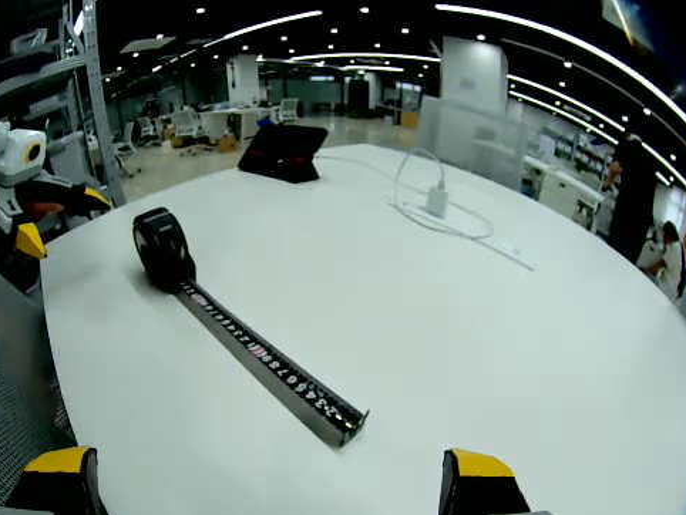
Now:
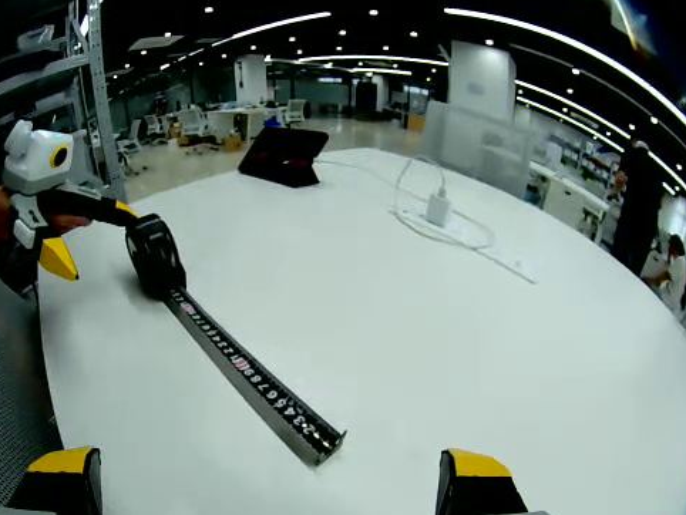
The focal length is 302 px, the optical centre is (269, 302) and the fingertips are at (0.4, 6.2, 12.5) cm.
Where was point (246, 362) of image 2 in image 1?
[263, 349]
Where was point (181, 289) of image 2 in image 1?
[191, 281]
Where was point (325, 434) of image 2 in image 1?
[347, 415]
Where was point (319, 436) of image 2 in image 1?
[341, 417]
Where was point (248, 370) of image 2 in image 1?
[266, 357]
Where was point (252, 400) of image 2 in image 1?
[271, 386]
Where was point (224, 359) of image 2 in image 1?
[240, 347]
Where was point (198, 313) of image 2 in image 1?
[210, 304]
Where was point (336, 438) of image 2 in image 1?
[359, 419]
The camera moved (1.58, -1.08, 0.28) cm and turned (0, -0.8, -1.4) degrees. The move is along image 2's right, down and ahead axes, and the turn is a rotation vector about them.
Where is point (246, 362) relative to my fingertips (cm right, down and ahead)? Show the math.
Match in image 1: (263, 349)
Lens distortion: small
With the camera's turn undone = (263, 349) rotated by (0, 0.8, 1.4) degrees = (266, 349)
Disparity in x = 266 - 246 = 20 px
Pixels from centre = 266 - 269 = -3 px
Depth = (focal length · move right - pixels from centre · move ahead) / disparity = (302 · 1.58 - (-3) · 0.28) / 20 = (477.16 - (-0.84)) / 20 = 478 / 20 = 23.9 cm
Right of the camera = (x - centre x) · depth / focal length = (246 - 269) · 23.9 / 302 = -1.8 cm
Down from the camera = (y - centre y) · depth / focal length = (362 - 302) · 23.9 / 302 = 4.7 cm
Offset = (right, down, depth) - fingertips = (-1.8, 4.7, 23.9) - (0.4, 6.2, 12.5) = (-2.2, -1.5, 11.4) cm
Between the fingers? no
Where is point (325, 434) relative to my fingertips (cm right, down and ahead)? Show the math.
Match in image 1: (347, 415)
Lens distortion: small
With the camera's turn undone = (347, 415) rotated by (0, 0.8, 1.4) degrees = (349, 417)
Disparity in x = 349 - 325 = 24 px
Pixels from centre = 349 - 269 = 80 px
Depth = (focal length · move right - pixels from centre · move ahead) / disparity = (302 · 1.58 - 80 · 0.28) / 24 = (477.16 - 22.4) / 24 = 454.76 / 24 = 18.9 cm
Right of the camera ≈ 3.8 cm
Down from the camera ≈ 9.1 cm
Offset = (right, down, depth) - fingertips = (3.8, 9.1, 18.9) - (0.4, 6.2, 12.5) = (3.4, 2.9, 6.4) cm
Between the fingers? no
